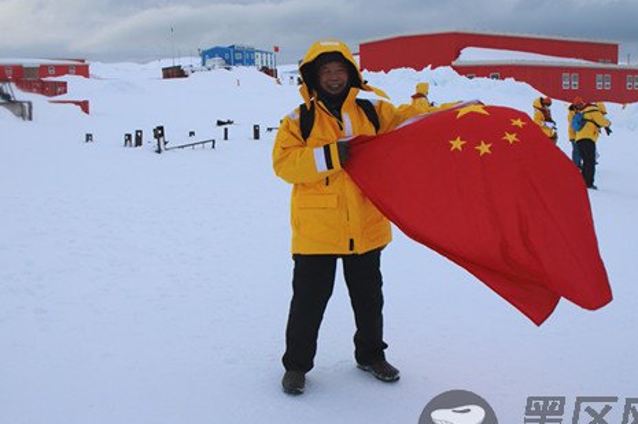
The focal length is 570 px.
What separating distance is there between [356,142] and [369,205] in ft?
1.24

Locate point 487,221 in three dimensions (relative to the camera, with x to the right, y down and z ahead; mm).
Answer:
(894, 50, 2989)

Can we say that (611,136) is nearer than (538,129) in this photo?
No

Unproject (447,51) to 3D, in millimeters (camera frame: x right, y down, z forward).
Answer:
(8572, -10666, 37392)

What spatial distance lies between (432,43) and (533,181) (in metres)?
37.3

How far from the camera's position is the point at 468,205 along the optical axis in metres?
3.05

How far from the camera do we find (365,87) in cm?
344

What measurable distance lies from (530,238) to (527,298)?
1.07ft

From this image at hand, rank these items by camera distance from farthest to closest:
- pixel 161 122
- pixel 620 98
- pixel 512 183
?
pixel 620 98
pixel 161 122
pixel 512 183

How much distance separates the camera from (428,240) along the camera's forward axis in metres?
3.12

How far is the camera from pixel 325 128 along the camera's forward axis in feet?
10.7

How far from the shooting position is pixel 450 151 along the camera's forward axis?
316 centimetres

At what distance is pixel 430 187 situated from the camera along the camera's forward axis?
3.16 metres

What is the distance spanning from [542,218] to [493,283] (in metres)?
0.43

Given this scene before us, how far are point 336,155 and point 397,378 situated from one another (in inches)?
56.6

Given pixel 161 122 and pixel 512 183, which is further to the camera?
pixel 161 122

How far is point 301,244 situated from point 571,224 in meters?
1.44

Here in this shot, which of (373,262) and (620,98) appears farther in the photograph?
(620,98)

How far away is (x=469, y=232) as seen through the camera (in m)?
3.02

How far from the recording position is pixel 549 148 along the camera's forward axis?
307 centimetres

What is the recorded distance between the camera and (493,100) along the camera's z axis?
25.2 m

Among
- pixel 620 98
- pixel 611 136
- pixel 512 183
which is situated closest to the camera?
pixel 512 183

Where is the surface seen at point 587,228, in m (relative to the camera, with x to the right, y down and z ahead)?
(1.39, 0.08, 2.92)
